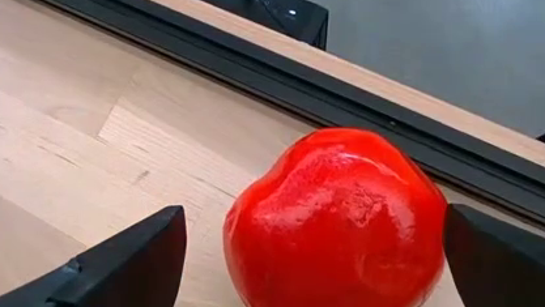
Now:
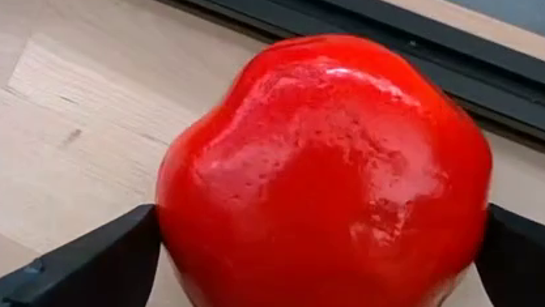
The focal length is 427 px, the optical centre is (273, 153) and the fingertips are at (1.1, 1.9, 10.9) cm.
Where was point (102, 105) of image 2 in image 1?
[167, 154]
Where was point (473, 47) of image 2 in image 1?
[434, 129]
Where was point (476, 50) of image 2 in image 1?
[436, 131]
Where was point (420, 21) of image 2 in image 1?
[399, 109]
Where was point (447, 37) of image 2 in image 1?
[416, 120]
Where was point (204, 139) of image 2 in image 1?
[259, 197]
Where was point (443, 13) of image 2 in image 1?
[417, 103]
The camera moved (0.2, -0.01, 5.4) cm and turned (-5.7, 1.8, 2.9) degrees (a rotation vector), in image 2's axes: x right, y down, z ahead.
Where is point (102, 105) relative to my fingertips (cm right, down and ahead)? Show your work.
Same point in image 1: (167, 154)
Lens distortion: small
Without the rotation = (167, 154) rotated by (5.7, -1.8, -2.9) degrees = (151, 117)
Parallax in x = 151 - 102 = 49 px
Pixels from centre = 151 - 273 = -122 px
Depth = (focal length * move right - pixels from centre * move ahead) / parallax = (427 * 0.2 - (-122) * 5.4) / 49 = (85.4 - (-658.8)) / 49 = 744.2 / 49 = 15.2 cm
Right of the camera = (x - centre x) * depth / focal length = (102 - 273) * 15.2 / 427 = -6.1 cm
Down from the camera = (y - centre y) * depth / focal length = (105 - 153) * 15.2 / 427 = -1.7 cm
From the fingertips = (right, down, depth) - fingertips = (-6.1, -1.7, 15.2) - (1.1, 1.9, 10.9) = (-7.2, -3.6, 4.3) cm
Is that point where the fingertips would close? no
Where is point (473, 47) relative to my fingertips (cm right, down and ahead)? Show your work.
Same point in image 1: (434, 129)
Lens distortion: small
Without the rotation = (434, 129) rotated by (5.7, -1.8, -2.9) degrees = (418, 79)
Parallax in x = 418 - 473 = -55 px
Pixels from centre = 418 - 273 = 145 px
Depth = (focal length * move right - pixels from centre * move ahead) / parallax = (427 * 0.2 - 145 * 5.4) / (-55) = (85.4 - 783) / (-55) = -697.6 / (-55) = 12.7 cm
Right of the camera = (x - centre x) * depth / focal length = (473 - 273) * 12.7 / 427 = 5.9 cm
Down from the camera = (y - centre y) * depth / focal length = (47 - 153) * 12.7 / 427 = -3.2 cm
From the fingertips = (right, down, depth) - fingertips = (5.9, -3.2, 12.7) - (1.1, 1.9, 10.9) = (4.8, -5.1, 1.8) cm
Is that point where the fingertips would close? no
